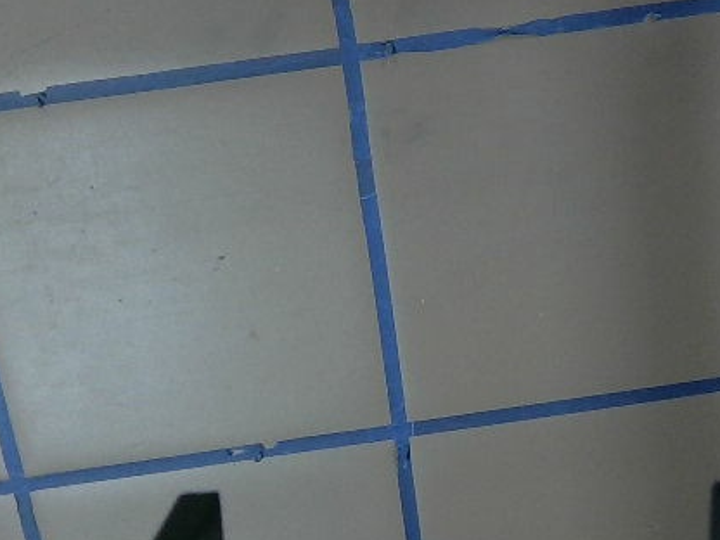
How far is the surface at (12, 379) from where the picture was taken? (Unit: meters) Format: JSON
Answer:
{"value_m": 0.514}
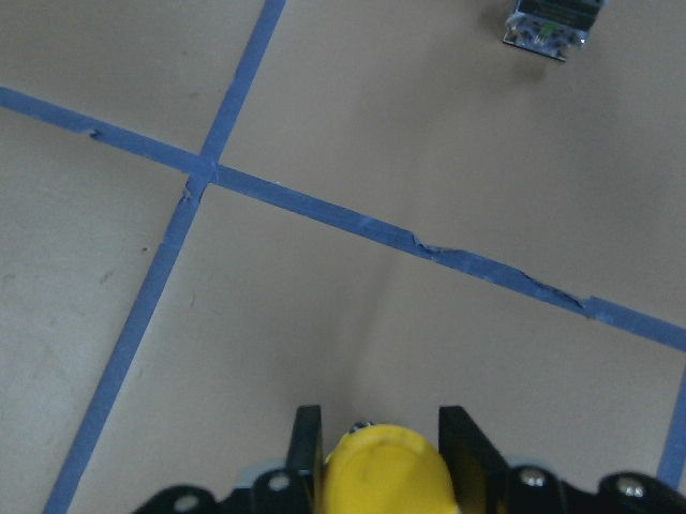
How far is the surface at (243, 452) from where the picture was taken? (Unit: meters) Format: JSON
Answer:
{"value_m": 0.217}
